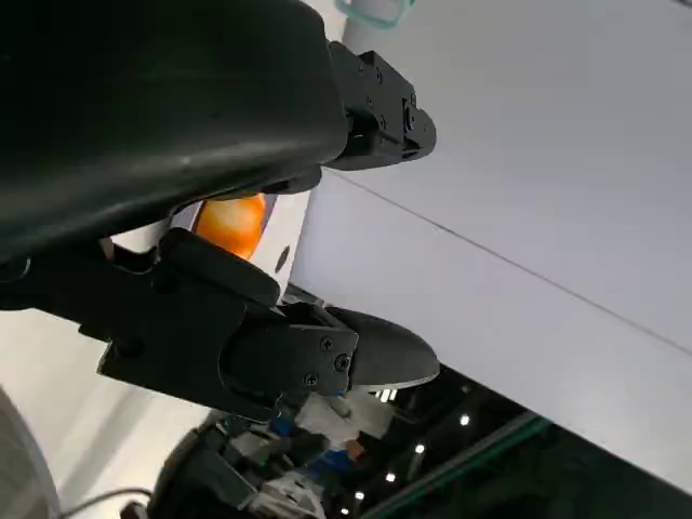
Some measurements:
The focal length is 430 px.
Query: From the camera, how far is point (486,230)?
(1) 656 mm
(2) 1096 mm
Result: (1) 656 mm
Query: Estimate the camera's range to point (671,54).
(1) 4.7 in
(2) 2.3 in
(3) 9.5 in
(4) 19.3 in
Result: (4) 19.3 in
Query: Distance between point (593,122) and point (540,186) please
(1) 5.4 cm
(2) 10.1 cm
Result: (2) 10.1 cm
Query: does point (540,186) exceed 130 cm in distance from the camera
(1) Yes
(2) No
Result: (2) No
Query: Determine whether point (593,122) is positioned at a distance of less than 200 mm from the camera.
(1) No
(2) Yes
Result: (1) No
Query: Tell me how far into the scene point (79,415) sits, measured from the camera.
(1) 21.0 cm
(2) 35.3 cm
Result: (2) 35.3 cm
